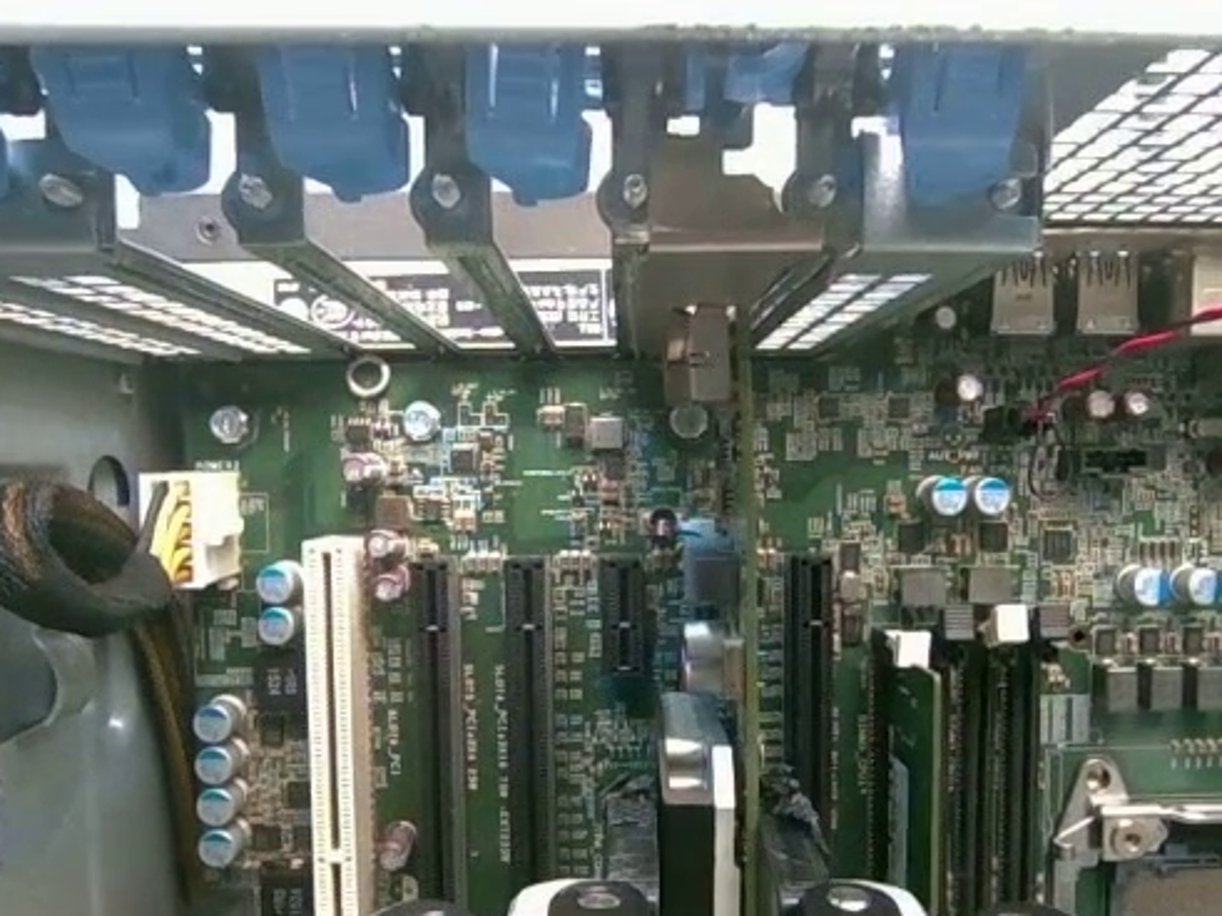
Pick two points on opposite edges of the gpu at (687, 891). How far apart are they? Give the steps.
True span ≈ 1.2 cm
Opposite edges: (660, 891), (737, 891)
Span in pixels = 737 − 660 = 77 px
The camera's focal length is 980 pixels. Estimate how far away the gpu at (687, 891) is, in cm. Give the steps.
Distance = focal length × true span ÷ span in pixels = 980 × 1.2 ÷ 77 = 15.3 cm
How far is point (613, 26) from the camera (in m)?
0.07
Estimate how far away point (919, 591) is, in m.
0.21
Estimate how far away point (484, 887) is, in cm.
22.0
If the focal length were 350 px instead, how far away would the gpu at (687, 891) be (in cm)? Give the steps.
Distance = focal length × true span ÷ span in pixels = 350 × 1.2 ÷ 77 = 5.5 cm
